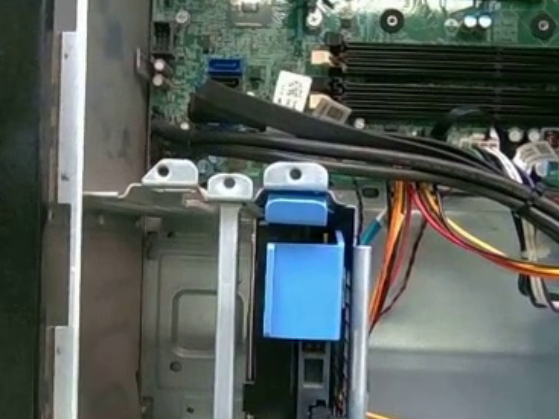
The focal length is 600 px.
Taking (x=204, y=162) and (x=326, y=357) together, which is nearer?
(x=326, y=357)

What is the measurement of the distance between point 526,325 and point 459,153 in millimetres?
123

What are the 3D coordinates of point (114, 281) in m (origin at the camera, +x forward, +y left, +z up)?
(0.269, 0.074, -0.032)

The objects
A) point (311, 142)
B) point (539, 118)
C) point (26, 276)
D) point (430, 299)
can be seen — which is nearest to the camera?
point (26, 276)

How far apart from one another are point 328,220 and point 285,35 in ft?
0.54

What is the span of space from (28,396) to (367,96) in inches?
8.45

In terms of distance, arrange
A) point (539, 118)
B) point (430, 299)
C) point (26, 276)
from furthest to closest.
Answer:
point (430, 299) → point (539, 118) → point (26, 276)

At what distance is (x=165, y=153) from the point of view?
298mm

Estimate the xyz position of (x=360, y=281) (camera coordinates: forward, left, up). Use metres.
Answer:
(0.171, -0.023, -0.021)

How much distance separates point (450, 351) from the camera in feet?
1.04

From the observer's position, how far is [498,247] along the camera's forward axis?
12.58 inches

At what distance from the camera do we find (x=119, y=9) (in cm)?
26.3

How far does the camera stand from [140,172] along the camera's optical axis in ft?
0.96

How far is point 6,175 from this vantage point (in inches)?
5.94

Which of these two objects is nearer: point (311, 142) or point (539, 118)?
point (311, 142)

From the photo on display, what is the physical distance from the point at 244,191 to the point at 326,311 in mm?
39

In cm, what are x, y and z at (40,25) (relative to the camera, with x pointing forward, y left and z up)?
(15.3, 5.9, 4.5)

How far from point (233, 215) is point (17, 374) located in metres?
0.07

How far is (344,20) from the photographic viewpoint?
1.015ft

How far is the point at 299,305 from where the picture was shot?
0.532 ft

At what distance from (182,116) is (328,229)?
160 millimetres

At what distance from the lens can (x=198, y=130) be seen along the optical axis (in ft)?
0.85

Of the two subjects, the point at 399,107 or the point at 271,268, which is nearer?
the point at 271,268
